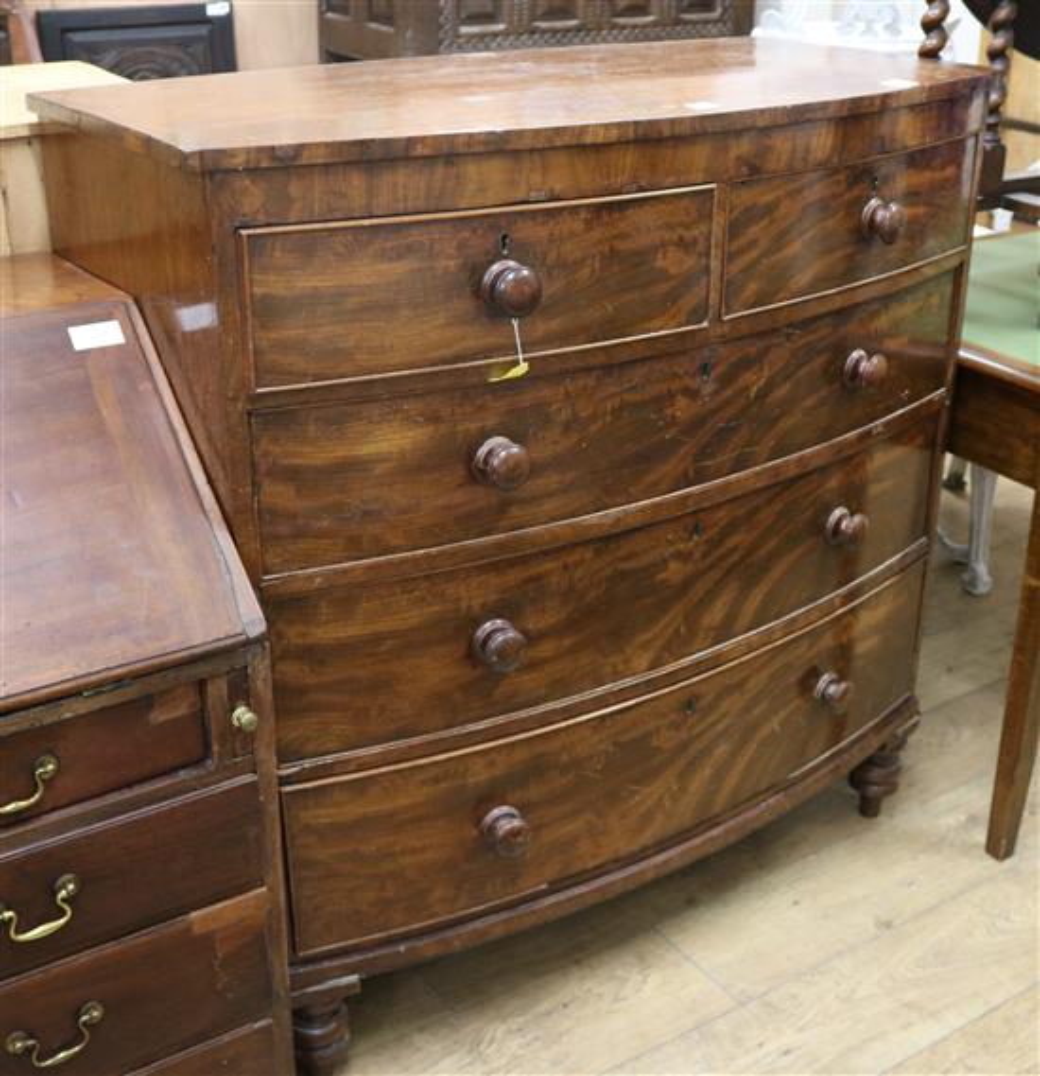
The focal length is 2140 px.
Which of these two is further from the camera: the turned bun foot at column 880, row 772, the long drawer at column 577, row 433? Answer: The turned bun foot lies farther out.
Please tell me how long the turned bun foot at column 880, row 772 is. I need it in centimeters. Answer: I make the turned bun foot at column 880, row 772 about 17.2cm.
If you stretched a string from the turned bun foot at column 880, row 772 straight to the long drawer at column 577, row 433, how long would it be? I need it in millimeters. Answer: That's roughly 1038mm.
